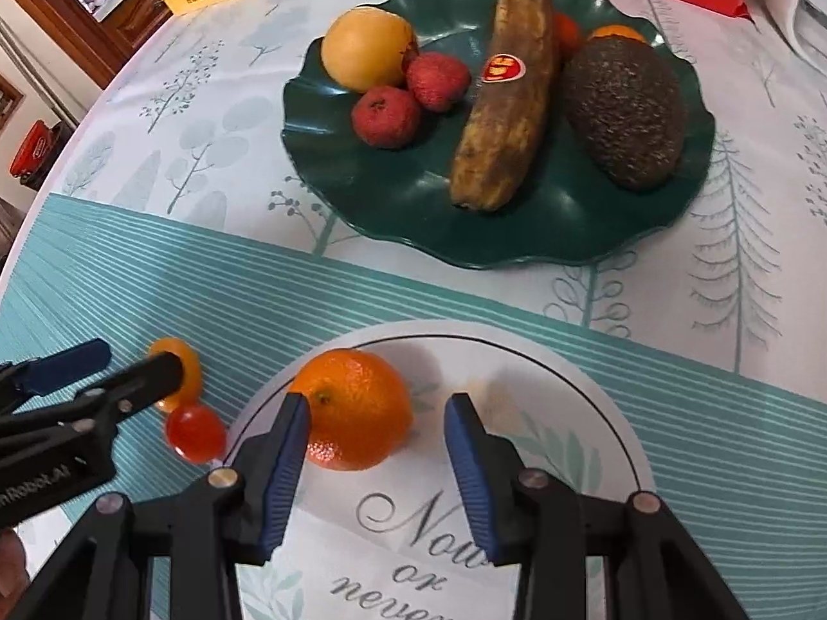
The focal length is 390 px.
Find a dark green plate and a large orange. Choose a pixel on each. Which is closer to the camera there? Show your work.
Dark green plate: pixel (569, 216), depth ≈ 15.0 cm
Large orange: pixel (359, 399), depth ≈ 12.6 cm
Compare the depths: 12.6 < 15.0
Closer: large orange
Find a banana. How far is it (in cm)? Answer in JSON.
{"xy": [501, 137], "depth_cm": 14.3}
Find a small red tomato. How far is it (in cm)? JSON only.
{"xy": [194, 431], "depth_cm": 15.3}
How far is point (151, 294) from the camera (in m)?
0.218
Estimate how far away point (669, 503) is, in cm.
11.1
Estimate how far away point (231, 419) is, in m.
0.175
